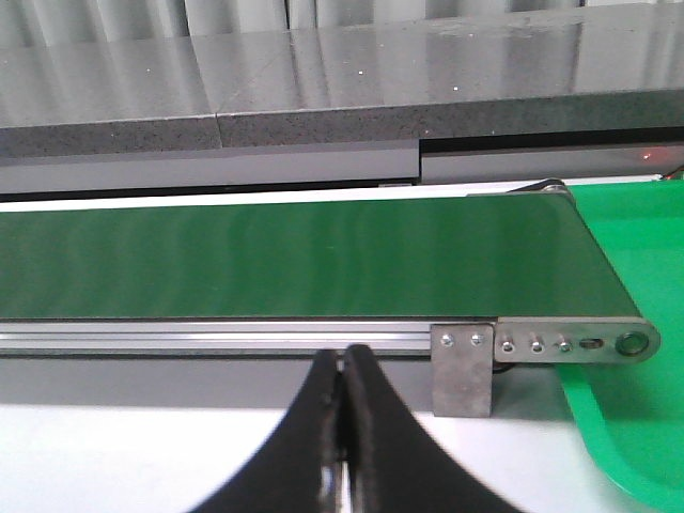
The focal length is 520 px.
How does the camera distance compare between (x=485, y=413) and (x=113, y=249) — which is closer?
(x=485, y=413)

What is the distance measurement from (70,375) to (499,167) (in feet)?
1.528

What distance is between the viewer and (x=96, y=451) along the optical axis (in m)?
0.315

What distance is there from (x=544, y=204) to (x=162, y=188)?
44.4cm

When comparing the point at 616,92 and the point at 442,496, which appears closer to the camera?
the point at 442,496

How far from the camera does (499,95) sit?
55.1 cm

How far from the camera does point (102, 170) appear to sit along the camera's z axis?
2.068 ft

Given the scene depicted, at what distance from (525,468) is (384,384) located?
0.229m

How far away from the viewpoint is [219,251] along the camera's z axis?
0.368 m

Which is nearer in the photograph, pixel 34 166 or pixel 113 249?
pixel 113 249

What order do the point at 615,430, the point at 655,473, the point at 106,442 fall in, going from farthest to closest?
1. the point at 106,442
2. the point at 615,430
3. the point at 655,473

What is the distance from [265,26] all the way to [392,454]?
1182 mm

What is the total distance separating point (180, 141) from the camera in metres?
0.590

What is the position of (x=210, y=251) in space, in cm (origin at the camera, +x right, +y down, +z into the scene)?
(-9.0, 0.5, 36.9)

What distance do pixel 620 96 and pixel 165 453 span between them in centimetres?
51.1

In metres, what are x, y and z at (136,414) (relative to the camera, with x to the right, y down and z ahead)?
(-0.129, 0.108, 0.338)

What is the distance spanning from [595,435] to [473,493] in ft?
0.776

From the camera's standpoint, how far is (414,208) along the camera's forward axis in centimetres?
39.8

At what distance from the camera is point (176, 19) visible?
1.157 meters

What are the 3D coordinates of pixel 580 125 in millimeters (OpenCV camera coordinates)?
(247, -121, 542)

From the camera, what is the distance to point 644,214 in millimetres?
482

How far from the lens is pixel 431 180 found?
0.609 meters

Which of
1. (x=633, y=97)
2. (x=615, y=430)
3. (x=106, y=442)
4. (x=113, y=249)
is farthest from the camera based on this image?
(x=633, y=97)
